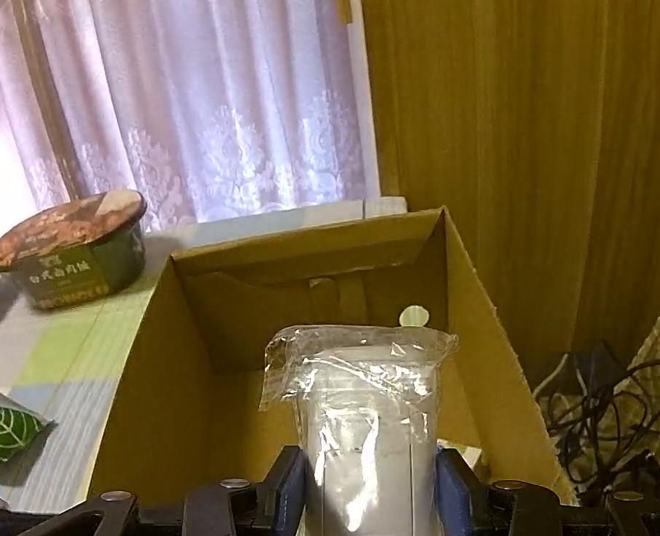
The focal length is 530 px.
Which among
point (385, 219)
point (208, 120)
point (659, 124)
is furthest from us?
point (208, 120)

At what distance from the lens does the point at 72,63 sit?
53.58 inches

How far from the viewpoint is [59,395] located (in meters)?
0.477

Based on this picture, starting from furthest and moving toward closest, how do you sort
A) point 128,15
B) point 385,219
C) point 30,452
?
point 128,15 → point 30,452 → point 385,219

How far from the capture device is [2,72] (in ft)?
4.273

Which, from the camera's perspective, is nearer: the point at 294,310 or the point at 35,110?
the point at 294,310

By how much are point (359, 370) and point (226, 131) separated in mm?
1472

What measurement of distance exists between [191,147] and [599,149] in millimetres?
1203

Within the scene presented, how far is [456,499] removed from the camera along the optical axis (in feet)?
0.338

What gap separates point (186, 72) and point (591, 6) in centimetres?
115.2

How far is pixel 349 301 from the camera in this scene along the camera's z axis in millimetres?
423

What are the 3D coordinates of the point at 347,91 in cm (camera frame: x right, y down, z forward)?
(4.2, -48.4, 144.1)

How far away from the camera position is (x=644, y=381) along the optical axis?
69.9cm

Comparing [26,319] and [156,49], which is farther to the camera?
[156,49]

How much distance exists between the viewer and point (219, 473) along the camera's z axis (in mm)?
376

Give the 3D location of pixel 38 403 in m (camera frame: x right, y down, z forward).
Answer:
(-0.291, 0.125, 0.471)

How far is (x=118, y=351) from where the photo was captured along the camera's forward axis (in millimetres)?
520

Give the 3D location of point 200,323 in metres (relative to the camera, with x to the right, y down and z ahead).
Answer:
(-0.105, 0.043, 0.429)

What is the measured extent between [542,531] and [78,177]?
1684mm

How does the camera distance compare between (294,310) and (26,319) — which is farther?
(26,319)

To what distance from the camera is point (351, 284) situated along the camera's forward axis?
0.414 metres

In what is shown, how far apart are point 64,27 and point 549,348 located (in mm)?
1457

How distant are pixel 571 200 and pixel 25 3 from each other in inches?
57.40
